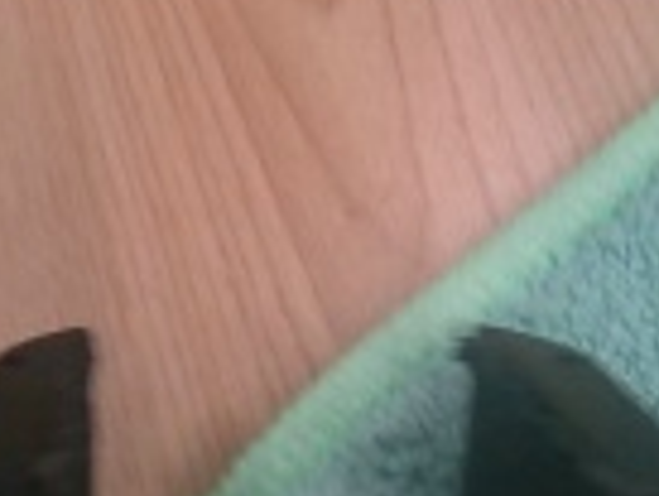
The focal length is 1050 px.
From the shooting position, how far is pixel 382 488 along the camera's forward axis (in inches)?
4.71

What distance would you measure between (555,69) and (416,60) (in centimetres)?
1.8

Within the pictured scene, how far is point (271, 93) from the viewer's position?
5.66 inches

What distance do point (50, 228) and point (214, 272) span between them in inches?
0.89

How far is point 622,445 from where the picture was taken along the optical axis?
0.265 feet

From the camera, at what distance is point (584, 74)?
0.146m

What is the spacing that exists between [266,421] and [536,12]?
68mm

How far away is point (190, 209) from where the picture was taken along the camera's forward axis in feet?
0.445

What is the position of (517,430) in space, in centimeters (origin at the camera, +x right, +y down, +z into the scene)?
(1.5, 1.5, 8.8)

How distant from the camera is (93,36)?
14.8 centimetres

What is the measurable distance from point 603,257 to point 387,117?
0.108 ft

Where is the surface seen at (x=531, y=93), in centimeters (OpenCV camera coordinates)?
(2.6, -2.0, 14.4)

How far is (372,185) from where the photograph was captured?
0.451ft

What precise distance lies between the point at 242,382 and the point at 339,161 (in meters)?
0.033

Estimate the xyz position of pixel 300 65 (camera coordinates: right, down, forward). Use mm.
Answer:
(-4, -25, 146)

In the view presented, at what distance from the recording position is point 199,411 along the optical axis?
12.3cm

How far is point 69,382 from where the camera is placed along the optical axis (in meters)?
0.091
